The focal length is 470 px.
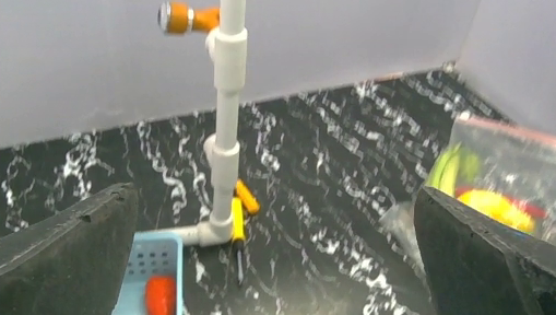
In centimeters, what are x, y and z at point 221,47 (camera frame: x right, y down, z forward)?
(-5.8, -11.2, 48.0)

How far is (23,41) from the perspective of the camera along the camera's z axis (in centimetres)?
71.2

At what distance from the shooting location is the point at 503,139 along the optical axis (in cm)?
78.3

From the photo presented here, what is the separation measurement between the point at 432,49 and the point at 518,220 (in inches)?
21.22

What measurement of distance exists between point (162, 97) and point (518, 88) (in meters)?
0.757

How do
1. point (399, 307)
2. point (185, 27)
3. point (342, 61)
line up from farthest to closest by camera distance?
point (342, 61) → point (399, 307) → point (185, 27)

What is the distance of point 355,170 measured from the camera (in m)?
0.831

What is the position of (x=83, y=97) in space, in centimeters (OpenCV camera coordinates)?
(-33.5, -10.3, 81.2)

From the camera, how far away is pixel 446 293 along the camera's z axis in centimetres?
12.3

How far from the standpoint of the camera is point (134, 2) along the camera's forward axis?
0.749m

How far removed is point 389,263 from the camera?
2.249 ft

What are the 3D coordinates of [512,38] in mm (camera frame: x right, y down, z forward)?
(510, -257, 1007)

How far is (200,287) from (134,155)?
0.951 ft

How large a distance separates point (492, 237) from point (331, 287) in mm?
569

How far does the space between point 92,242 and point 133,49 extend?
73.7cm

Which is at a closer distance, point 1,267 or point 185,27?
point 1,267

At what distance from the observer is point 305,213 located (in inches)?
29.33

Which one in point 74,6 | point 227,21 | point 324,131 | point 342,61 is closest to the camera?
point 227,21

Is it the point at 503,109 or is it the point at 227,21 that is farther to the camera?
the point at 503,109

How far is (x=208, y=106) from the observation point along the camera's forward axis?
93.5cm

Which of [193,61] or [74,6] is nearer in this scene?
[74,6]

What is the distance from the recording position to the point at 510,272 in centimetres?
8.9

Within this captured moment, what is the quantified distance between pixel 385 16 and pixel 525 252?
0.966m
